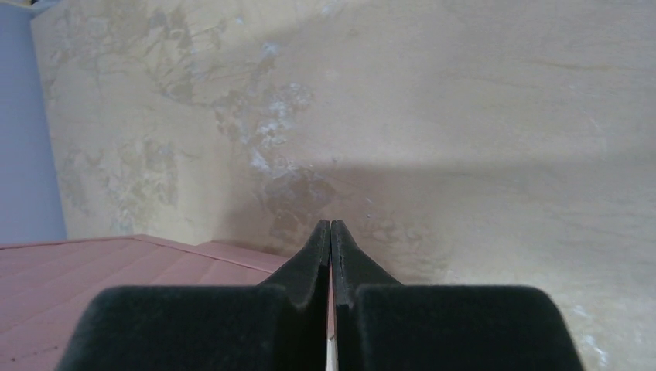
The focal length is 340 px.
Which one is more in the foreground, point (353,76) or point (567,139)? Closer: point (567,139)
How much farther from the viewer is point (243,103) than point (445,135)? Just about 9.8cm.
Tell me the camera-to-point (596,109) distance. It's about 17.9cm away.
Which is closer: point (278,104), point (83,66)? Point (278,104), I think.
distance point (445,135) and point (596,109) Estimated: 8.1cm.
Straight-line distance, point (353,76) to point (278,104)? Estimated: 7.8cm.
